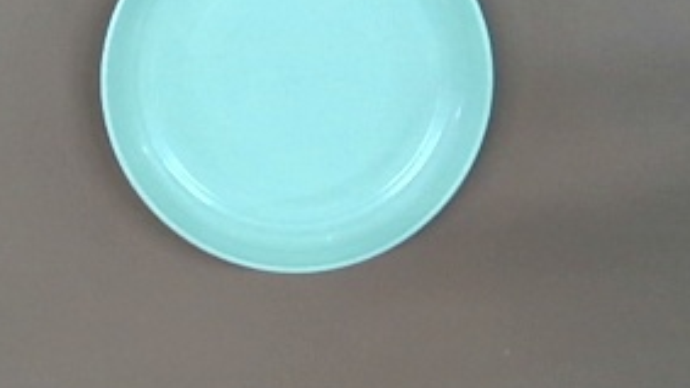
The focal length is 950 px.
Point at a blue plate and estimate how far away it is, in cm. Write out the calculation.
Location: (298, 74)
Edge pixels: (103, 79), (491, 79)
Apparent size = 491 - 103 = 388 px
True size ≈ 19.7 cm
Depth = focal length * true size / apparent size = 950 * 19.7 / 388 = 48.2 cm
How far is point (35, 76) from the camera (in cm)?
50.4
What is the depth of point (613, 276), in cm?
52.8
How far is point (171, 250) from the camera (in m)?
0.527
